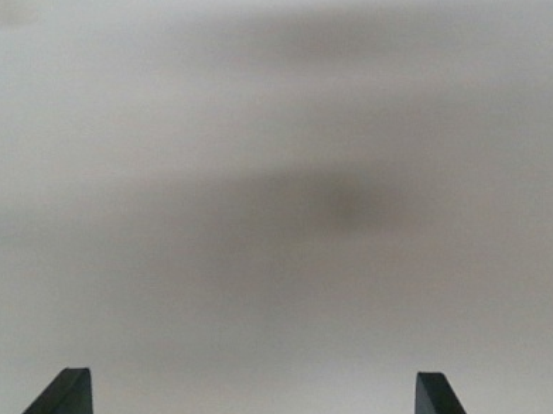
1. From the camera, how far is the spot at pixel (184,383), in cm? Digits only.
41.8
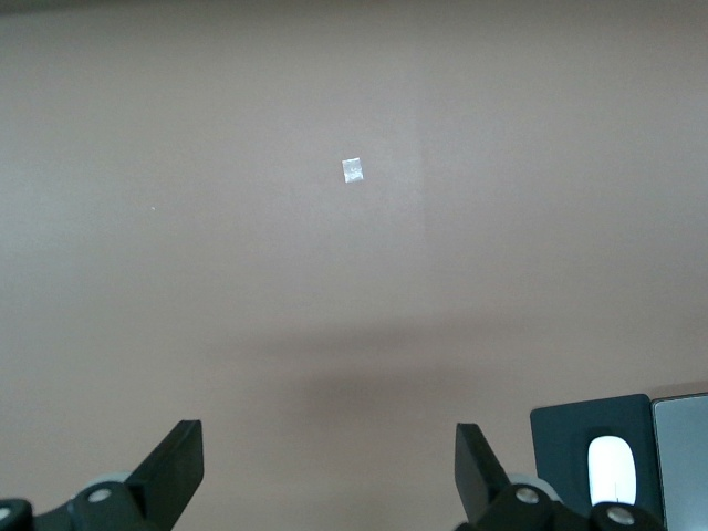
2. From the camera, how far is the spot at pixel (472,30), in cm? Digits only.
54.5
